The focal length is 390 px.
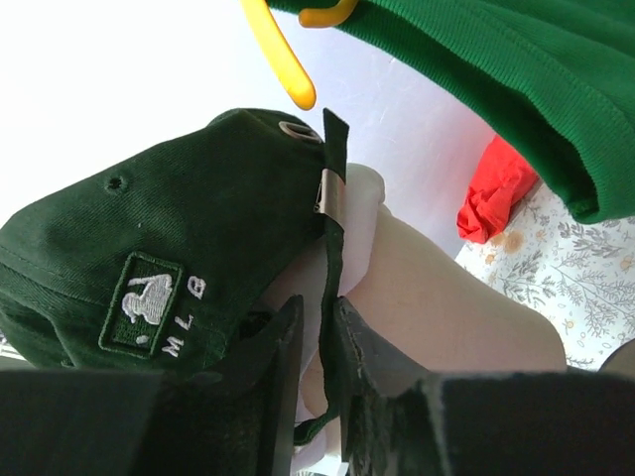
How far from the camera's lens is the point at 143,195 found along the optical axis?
13.3 centimetres

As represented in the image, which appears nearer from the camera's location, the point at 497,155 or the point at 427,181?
the point at 497,155

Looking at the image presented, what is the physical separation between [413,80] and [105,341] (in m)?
0.667

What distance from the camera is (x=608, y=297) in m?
0.457

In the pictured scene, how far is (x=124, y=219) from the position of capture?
129mm

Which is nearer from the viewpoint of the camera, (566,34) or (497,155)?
(566,34)

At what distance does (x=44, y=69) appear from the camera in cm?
60.3

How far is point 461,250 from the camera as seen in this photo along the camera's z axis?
0.761 metres

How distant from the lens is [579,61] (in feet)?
0.512

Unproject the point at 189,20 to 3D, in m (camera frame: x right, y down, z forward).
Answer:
(-0.202, -0.340, 0.588)

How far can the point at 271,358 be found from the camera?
0.262ft

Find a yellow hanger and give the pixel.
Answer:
(273, 50)

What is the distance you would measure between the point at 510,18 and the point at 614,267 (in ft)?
1.421

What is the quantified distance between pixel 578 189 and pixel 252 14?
160 millimetres

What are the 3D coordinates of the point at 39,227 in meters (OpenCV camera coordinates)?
(-0.089, -0.005, 0.122)

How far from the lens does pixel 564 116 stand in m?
0.149

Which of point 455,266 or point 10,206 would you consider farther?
point 10,206

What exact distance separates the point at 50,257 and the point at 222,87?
1.938 ft
